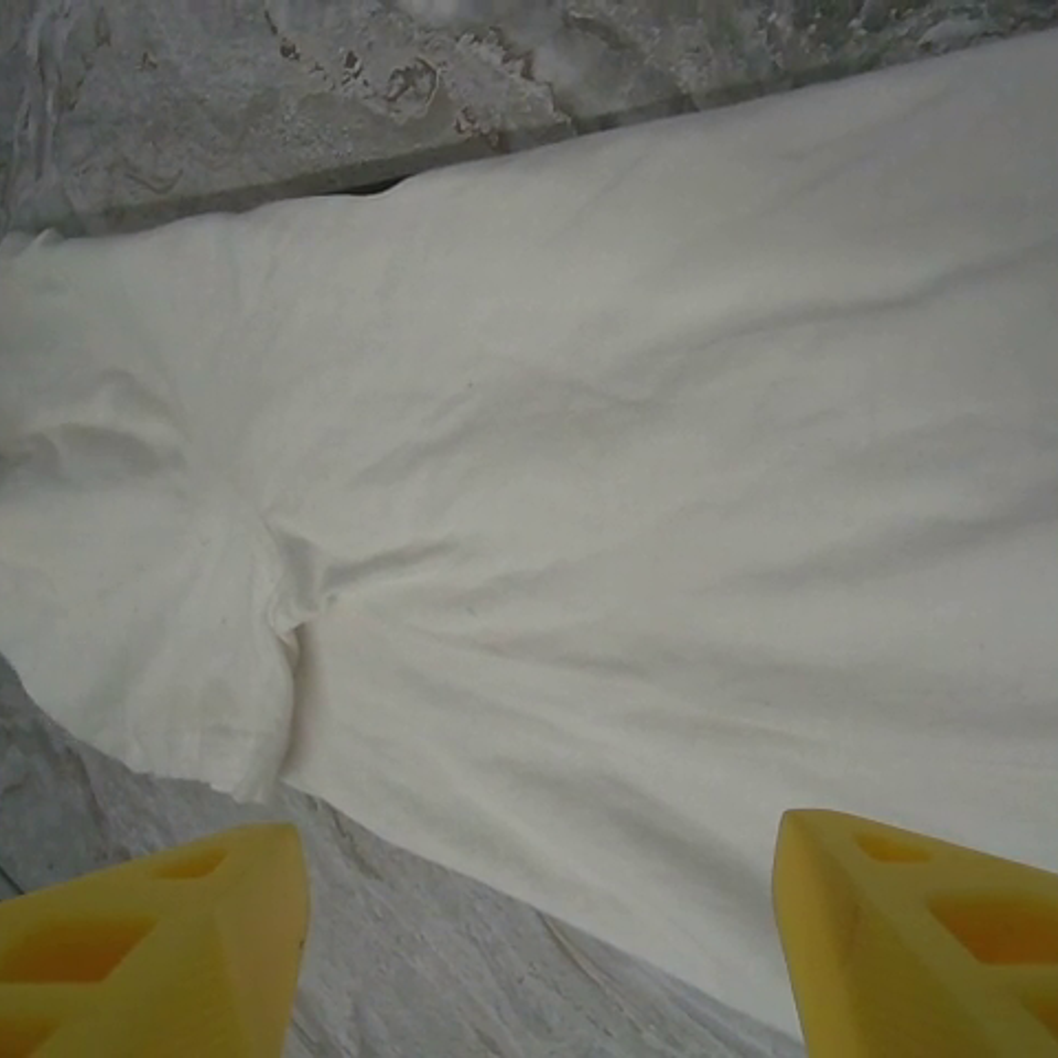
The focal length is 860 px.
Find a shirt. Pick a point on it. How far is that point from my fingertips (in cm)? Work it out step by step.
Where the fingertips would meet: pixel (539, 855), depth ≈ 9.3 cm
Shirt: pixel (704, 508), depth ≈ 19.9 cm
Forward = object depth - fingertip depth = 19.9 - 9.3 = 10.6 cm
Right of the fingertips ≈ 3.9 cm
Down from the fingertips ≈ -4.0 cm
Total distance = √(forward² + right² + down²) = √(10.6² + 3.9² + (-4.0)²) = 12.0 cm
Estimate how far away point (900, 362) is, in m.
0.167
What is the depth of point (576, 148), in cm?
20.9
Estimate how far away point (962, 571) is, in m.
0.164
